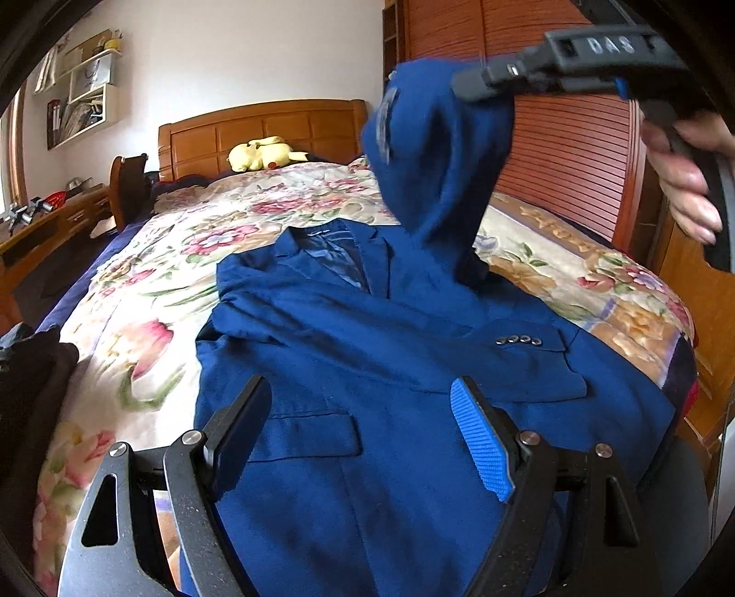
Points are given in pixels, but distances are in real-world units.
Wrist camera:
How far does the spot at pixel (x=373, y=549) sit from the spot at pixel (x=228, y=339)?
25.6 cm
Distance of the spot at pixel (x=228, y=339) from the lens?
29.3 cm
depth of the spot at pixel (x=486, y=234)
60.9 cm
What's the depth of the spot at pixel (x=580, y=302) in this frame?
37.0 cm
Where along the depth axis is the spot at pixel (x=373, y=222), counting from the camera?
65.9 cm
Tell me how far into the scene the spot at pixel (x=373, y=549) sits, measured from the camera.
12.1 cm
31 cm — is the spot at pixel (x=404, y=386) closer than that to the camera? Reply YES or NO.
YES
